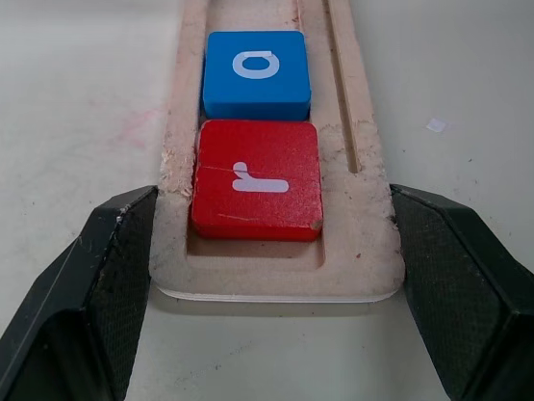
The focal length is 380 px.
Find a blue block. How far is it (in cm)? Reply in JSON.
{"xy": [257, 77], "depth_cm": 11.1}
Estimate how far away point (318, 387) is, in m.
0.079
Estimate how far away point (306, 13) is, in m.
0.138
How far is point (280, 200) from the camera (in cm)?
9.0
